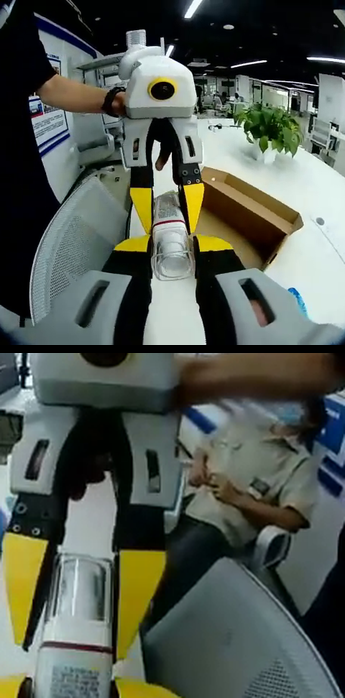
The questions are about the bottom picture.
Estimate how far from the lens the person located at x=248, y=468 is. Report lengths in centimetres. 116.8 centimetres
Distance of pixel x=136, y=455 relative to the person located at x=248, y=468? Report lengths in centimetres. 107.9 centimetres
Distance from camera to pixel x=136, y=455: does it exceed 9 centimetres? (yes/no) Yes
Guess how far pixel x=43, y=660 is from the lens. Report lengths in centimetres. 9.6 centimetres
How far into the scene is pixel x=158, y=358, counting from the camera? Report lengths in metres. 0.133 metres
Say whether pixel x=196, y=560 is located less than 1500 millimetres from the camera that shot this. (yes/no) Yes
